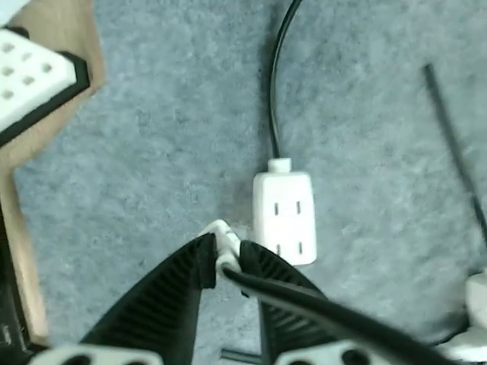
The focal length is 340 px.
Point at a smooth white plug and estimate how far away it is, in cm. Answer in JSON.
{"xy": [284, 227], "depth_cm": 17.3}
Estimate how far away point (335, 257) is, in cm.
20.2
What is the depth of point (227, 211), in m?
0.188
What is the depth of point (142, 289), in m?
0.096
